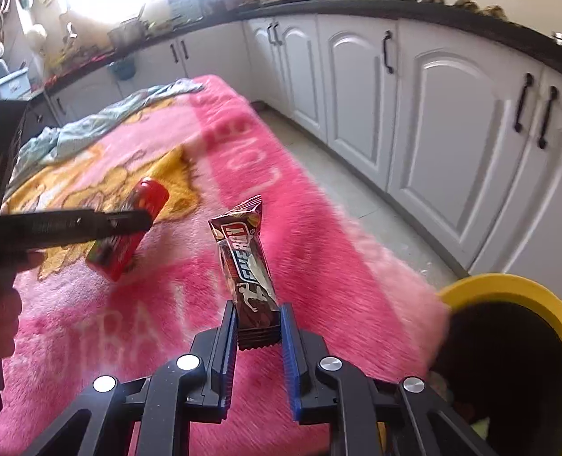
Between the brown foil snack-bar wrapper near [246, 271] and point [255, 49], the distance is 1.68 m.
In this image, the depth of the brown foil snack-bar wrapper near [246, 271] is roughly 0.13 m.
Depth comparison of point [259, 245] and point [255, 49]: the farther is point [255, 49].
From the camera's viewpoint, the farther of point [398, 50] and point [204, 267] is point [398, 50].
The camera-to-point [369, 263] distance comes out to 0.18 m.
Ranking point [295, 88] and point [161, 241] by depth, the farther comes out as point [295, 88].
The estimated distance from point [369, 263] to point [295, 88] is 1.27 m.
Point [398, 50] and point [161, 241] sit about 0.73 m from each other.
